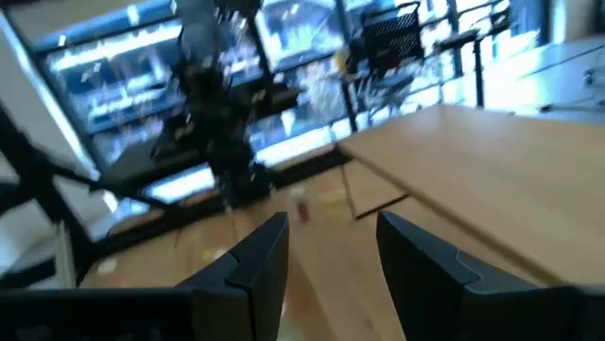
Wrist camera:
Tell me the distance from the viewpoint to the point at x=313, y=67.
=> Approx. 3319 millimeters.
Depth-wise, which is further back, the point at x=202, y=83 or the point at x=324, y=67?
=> The point at x=324, y=67.
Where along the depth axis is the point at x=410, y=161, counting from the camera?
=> Approx. 351 millimeters.
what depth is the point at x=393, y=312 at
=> Approx. 349 millimeters.
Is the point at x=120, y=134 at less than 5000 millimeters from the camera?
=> Yep.
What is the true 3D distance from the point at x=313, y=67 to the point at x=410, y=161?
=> Approx. 3172 millimeters.
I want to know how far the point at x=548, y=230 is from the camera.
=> Approx. 204 millimeters.
